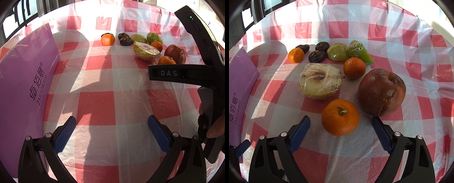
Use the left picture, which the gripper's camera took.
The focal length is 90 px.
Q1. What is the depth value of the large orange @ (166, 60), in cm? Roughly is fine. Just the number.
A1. 14

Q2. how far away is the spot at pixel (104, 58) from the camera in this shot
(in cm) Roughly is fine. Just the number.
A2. 19

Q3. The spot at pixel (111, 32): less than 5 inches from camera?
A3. No.

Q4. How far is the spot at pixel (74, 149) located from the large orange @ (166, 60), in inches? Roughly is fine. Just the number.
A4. 9

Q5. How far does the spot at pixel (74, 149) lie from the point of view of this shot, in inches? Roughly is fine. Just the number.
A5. 4

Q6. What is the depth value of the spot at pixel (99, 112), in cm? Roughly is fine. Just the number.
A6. 12

